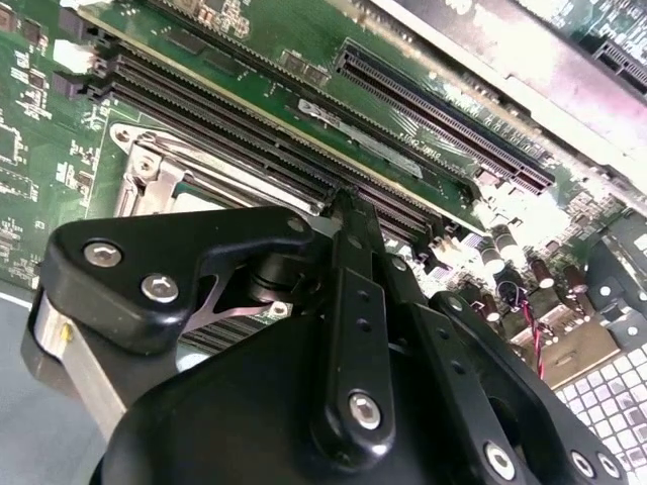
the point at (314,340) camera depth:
8.5 cm
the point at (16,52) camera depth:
13.8 cm
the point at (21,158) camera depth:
16.4 cm
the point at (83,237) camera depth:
7.5 cm
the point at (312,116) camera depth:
12.5 cm
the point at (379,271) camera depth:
12.4 cm
